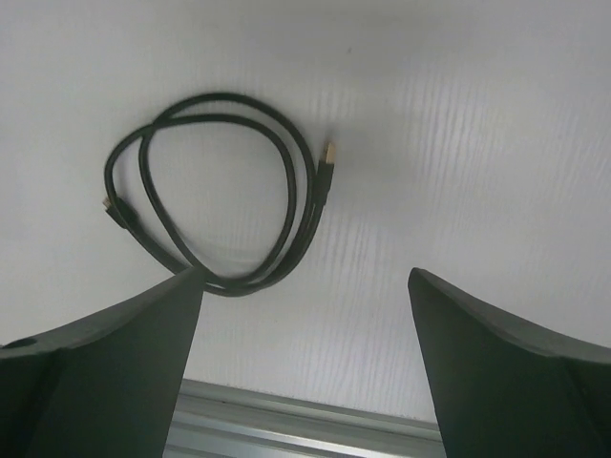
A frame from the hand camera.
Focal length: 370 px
[INFO] lens-to-point (322, 114) distance (cm): 23.0
[INFO] closest to lens, point (60, 114) or point (565, 349): point (565, 349)
[INFO] point (317, 60) or point (312, 309) in front: point (317, 60)
[INFO] farther one between point (350, 72) and point (159, 284): point (350, 72)
